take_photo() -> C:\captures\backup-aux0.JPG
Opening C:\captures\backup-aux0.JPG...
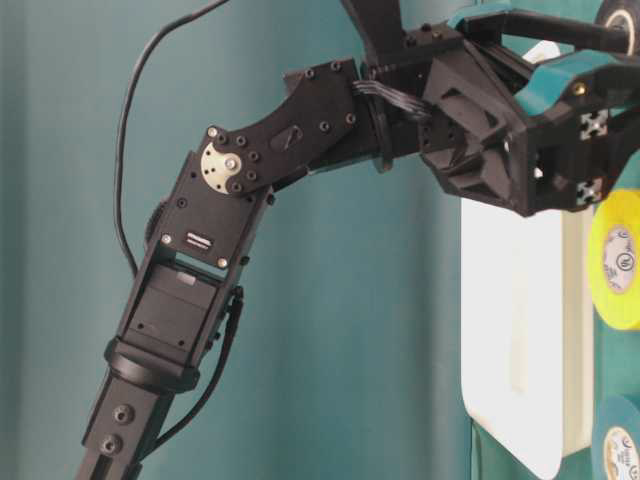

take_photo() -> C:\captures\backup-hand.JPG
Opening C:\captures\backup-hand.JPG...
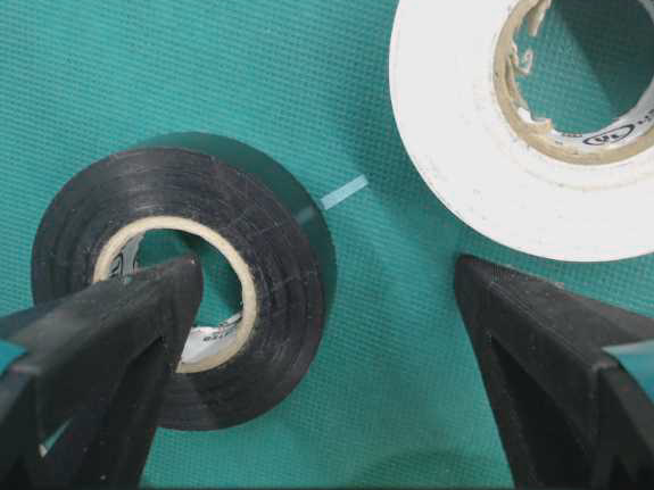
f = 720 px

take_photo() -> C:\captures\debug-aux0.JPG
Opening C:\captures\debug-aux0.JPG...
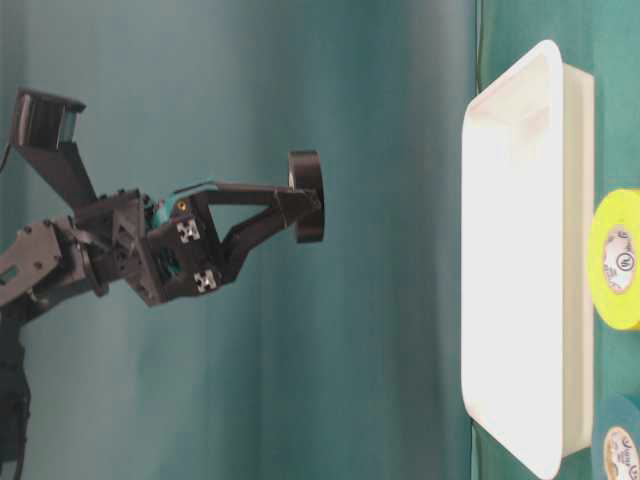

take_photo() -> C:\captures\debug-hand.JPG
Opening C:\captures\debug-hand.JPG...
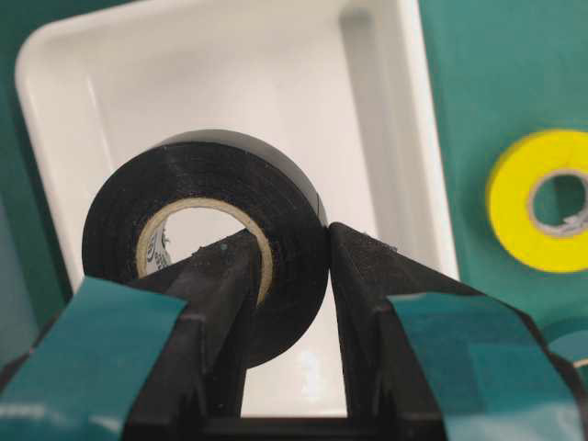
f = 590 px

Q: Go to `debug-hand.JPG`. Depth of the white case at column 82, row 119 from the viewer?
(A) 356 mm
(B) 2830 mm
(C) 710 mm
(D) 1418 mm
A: A
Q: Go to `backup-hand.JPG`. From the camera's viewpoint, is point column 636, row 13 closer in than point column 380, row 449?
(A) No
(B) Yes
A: B
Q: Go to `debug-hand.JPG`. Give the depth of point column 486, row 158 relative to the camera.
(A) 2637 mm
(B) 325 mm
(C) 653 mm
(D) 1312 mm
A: B
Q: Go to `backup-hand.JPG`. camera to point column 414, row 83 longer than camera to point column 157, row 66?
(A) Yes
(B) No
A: B
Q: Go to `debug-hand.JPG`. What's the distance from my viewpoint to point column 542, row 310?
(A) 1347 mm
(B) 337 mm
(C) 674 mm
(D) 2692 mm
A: B
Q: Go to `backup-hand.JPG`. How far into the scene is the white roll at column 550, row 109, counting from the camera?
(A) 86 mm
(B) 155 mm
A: B
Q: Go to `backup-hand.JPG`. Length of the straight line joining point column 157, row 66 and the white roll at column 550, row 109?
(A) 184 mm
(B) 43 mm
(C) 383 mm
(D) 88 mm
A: D
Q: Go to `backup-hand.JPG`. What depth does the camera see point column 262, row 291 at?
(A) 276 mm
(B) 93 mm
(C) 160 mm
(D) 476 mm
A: C
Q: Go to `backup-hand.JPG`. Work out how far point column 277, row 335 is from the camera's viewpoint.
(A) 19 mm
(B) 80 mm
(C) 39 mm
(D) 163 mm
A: D
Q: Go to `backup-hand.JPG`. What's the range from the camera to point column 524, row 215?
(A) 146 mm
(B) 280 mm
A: A
